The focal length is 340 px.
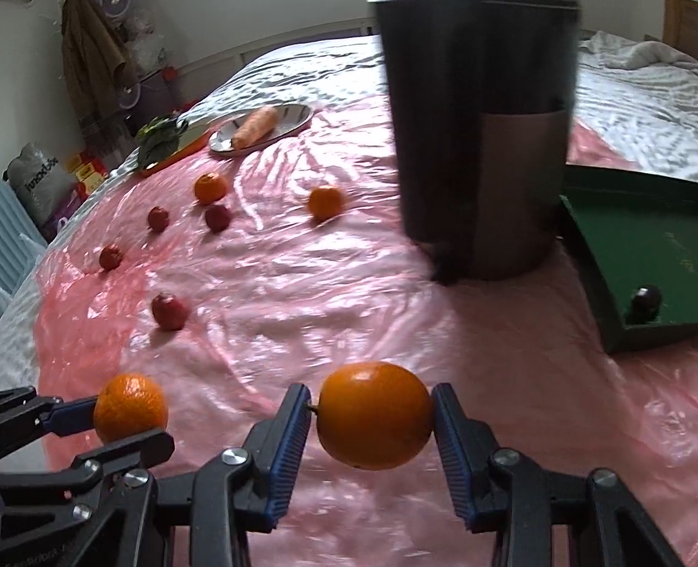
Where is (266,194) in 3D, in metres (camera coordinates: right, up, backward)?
(-0.098, 0.106, -0.390)

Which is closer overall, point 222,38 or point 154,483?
point 154,483

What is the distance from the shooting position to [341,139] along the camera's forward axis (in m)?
0.453

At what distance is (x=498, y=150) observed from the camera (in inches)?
7.43

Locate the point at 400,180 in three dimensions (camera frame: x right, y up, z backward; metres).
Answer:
(0.028, 0.057, -0.182)

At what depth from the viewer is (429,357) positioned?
0.208 metres

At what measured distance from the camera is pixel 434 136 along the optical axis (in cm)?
14.9

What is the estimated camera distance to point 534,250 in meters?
0.259

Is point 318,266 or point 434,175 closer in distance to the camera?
point 434,175

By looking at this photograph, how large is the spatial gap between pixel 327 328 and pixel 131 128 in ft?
7.581

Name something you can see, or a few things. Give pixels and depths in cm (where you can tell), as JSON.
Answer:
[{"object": "green tray", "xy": [675, 247]}, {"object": "tall dark cylindrical appliance", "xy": [483, 113], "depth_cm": 17.3}, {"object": "carrot", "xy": [257, 127], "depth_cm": 51.8}]

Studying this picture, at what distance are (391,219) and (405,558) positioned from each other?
28.9 centimetres

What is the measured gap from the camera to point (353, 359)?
8.45 inches

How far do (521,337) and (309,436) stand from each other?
0.502ft

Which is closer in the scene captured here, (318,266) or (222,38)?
(318,266)

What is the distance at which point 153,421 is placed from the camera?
137 millimetres

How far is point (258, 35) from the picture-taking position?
5.419 feet

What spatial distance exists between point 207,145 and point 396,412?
0.652 metres
